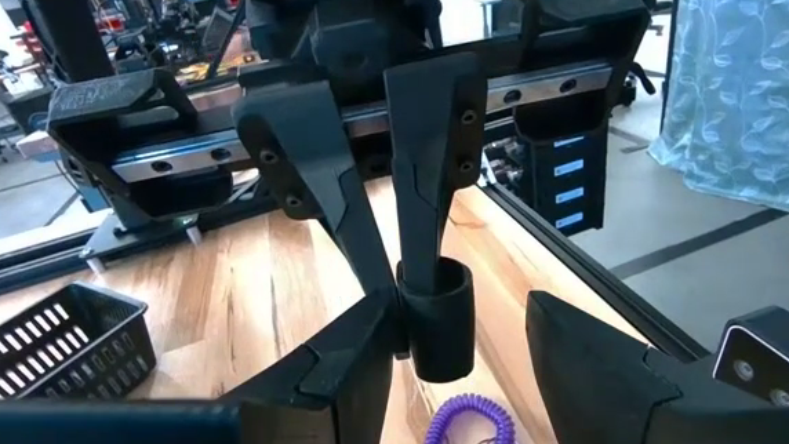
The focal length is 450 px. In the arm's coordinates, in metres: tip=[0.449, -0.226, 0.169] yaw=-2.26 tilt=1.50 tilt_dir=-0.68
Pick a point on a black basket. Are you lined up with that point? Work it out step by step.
Black basket: pixel (61, 346)
Going straight down, the gripper lands at: (463, 328)
Offset right in the image ≈ -0.319 m
Offset up in the image ≈ 0.196 m, after correcting for the viewing angle (in raw pixels, the point is below the landing spot)
Image right, in the arm's axes = (cos(yaw), sin(yaw)) = (cos(-2.26), sin(-2.26)) = (-0.636, -0.772)
Image up, in the arm's axes = (-sin(yaw), cos(yaw)) = (0.772, -0.636)
Move = offset right × image right + offset up × image up = -0.319 × (-0.636, -0.772) + 0.196 × (0.772, -0.636) = (0.354, 0.122) m
New position = tip + move = (0.449, -0.226) + (0.354, 0.122) = (0.803, -0.104) m
Length of the move = √(0.354² + 0.122²) = 0.374 m
Lined up (within 0.02 m)? 0.374 ≥ 0.02, so no
